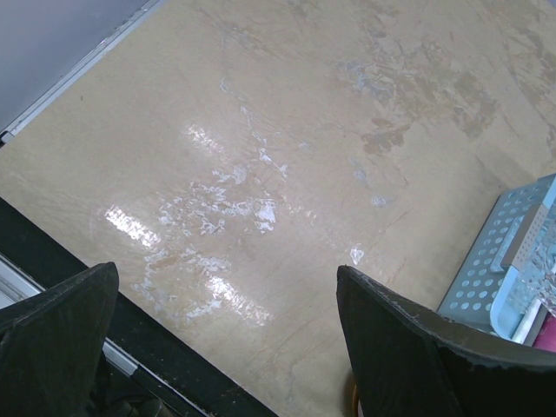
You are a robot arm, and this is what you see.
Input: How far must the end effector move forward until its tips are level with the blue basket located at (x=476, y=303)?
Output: That'd be 3.9 in.
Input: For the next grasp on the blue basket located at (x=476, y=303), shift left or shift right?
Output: The blue basket located at (x=476, y=303)? right.
